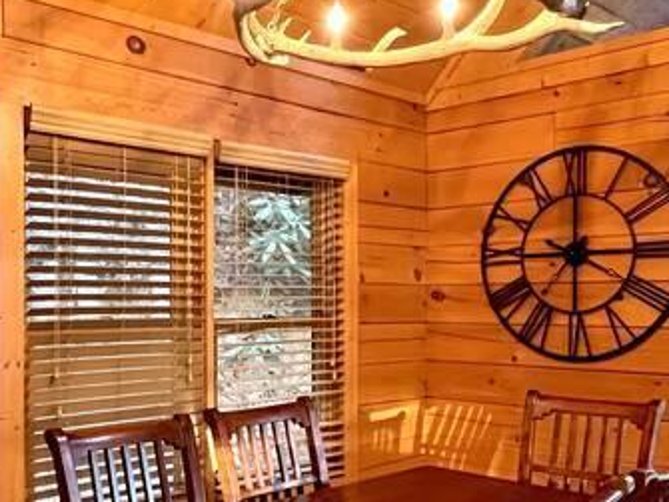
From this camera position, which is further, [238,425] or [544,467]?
[544,467]

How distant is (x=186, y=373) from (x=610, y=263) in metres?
1.75

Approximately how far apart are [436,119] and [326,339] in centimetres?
124

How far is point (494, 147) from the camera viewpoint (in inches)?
144

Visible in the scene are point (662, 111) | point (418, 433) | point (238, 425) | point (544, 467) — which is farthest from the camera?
point (418, 433)

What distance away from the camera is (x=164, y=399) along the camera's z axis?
9.00 ft

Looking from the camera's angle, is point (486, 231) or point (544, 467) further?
point (486, 231)

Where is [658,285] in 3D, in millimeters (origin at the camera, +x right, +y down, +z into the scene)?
(1231, 138, 3124)

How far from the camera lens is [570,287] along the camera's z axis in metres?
3.36

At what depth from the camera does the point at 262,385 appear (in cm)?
314

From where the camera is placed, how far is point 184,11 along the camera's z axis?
2815 mm

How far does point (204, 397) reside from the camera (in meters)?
2.84

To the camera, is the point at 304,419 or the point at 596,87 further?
the point at 596,87

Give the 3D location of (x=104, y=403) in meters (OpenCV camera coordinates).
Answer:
(-0.78, 0.51, 2.57)

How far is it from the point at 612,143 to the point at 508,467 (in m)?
1.44

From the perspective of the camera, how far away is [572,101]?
342cm

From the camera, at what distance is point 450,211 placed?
12.5ft

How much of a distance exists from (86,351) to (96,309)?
144 mm

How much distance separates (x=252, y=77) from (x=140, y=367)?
1.22 metres

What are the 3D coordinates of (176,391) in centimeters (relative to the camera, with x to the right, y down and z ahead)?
(-57, 51, 278)

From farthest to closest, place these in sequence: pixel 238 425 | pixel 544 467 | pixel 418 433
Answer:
1. pixel 418 433
2. pixel 544 467
3. pixel 238 425

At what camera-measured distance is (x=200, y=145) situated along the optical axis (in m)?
2.87

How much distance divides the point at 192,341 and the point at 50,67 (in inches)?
41.4
